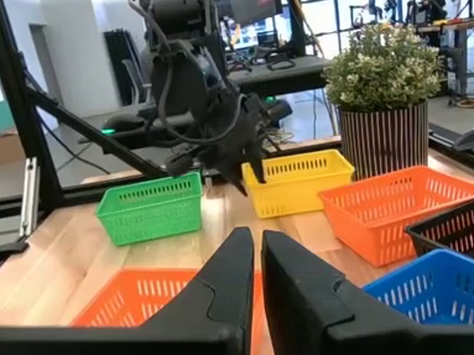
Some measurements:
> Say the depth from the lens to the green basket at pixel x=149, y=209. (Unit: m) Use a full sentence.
The green basket at pixel x=149, y=209 has a depth from the camera of 0.545 m.
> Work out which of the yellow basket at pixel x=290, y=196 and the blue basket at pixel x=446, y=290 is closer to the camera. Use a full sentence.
Depth-wise, of the yellow basket at pixel x=290, y=196 and the blue basket at pixel x=446, y=290, the nearer is the blue basket.
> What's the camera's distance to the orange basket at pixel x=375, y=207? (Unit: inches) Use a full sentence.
Along the camera's viewing axis, the orange basket at pixel x=375, y=207 is 19.5 in out.
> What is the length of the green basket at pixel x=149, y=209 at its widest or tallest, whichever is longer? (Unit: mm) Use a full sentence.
The overall length of the green basket at pixel x=149, y=209 works out to 137 mm.
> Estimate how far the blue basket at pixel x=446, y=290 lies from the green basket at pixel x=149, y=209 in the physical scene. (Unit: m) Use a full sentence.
A string stretched from the green basket at pixel x=149, y=209 to the blue basket at pixel x=446, y=290 would measure 0.362 m.
